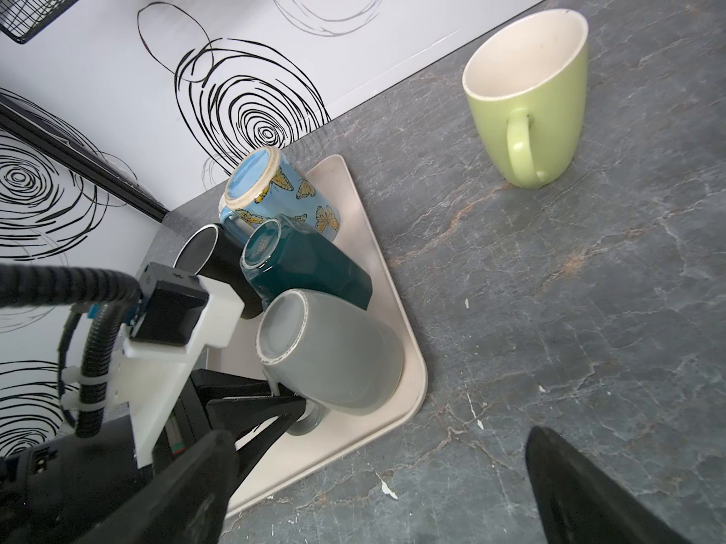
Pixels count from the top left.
[request] If a tool must reach the green mug near (529, 94) from the side not facing the teal mug near (306, 263), is that left or right, from the camera's view?
A: right B: left
[reply] A: right
[request] If a lamp at the camera lit two equally pale objects, which would get less light, the black mug near (208, 254) or the grey mug near (331, 352)?
A: the black mug B: the grey mug
[reply] A: the black mug
[request] Which side of the gripper, from the camera's view, would a correct description put the teal mug near (306, 263) on, left or right?
A: left B: right
[reply] A: left
[request] If I nudge the green mug near (529, 94) horizontally to increase its separation from the gripper, does it move right or left?
A: left B: right
[reply] B: right
[request] If a tool sits on the right side of the black mug near (208, 254) in the camera's view and pushes it sideways, will the black mug near (208, 254) move away from the gripper?
A: no B: yes
[reply] B: yes
[request] If the photo were read like a map with north at the top, which of the grey mug near (331, 352) or the black mug near (208, 254) would be further south?
A: the grey mug B: the black mug
[reply] A: the grey mug
